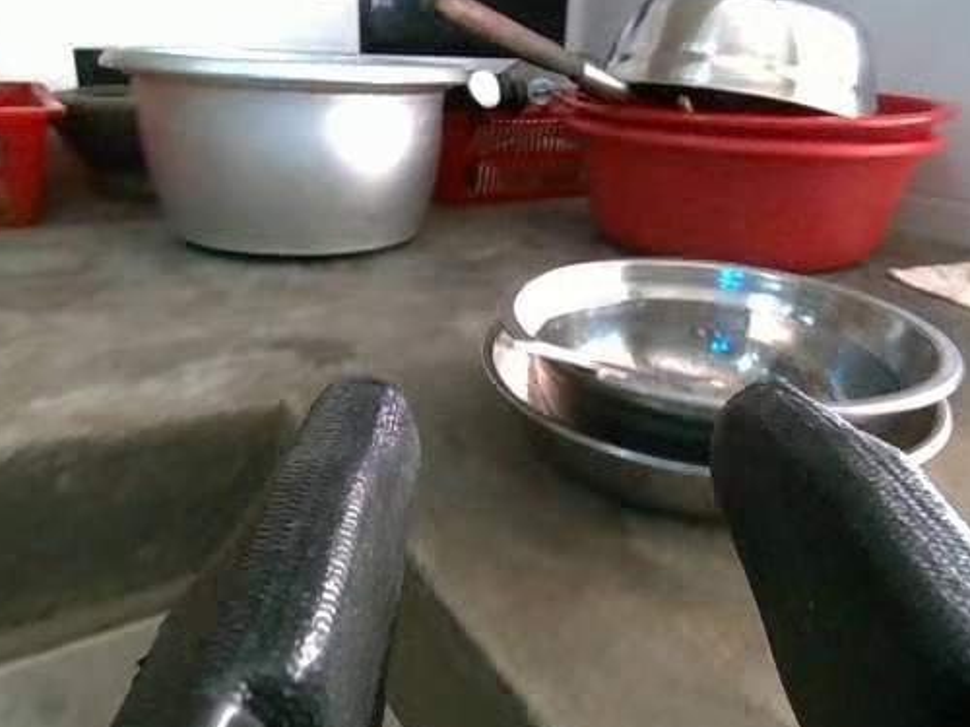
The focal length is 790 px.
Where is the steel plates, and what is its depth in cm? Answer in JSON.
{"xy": [730, 365], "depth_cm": 32.5}
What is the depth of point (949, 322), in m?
0.462
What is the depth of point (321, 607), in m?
0.059
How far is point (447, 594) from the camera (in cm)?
21.9
